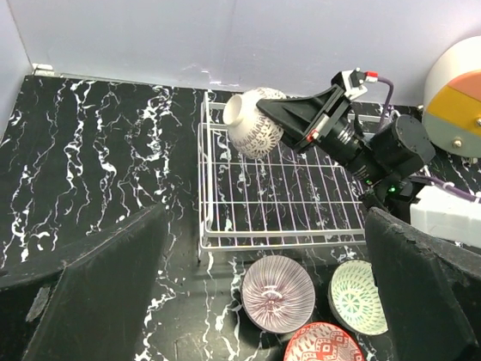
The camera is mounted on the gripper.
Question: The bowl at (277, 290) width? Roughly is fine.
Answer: 11 centimetres

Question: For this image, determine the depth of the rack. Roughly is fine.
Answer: 66 centimetres

